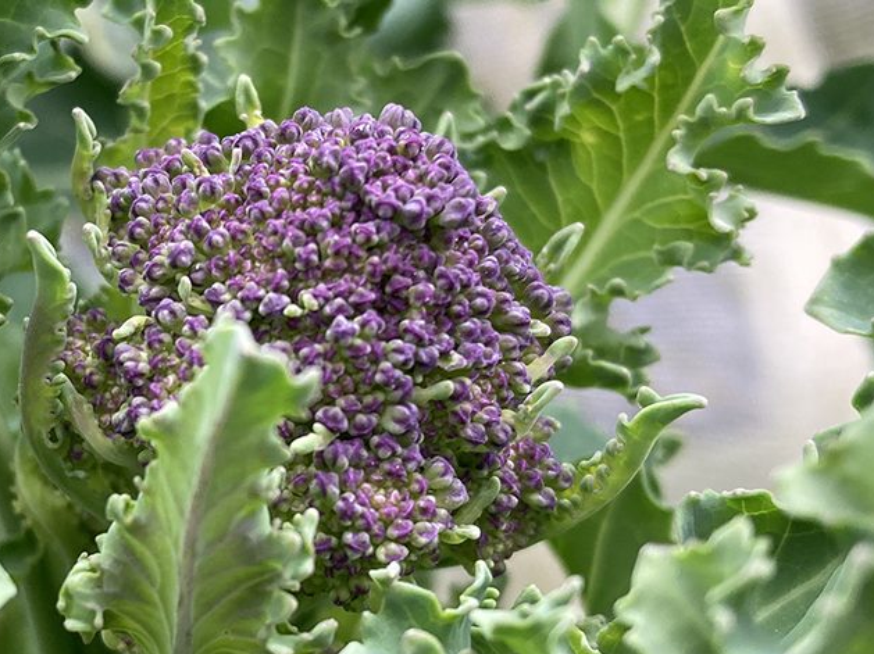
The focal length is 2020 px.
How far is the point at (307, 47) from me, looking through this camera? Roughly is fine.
0.39m
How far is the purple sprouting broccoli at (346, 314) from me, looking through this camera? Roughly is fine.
0.31m
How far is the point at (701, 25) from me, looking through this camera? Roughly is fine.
0.35m
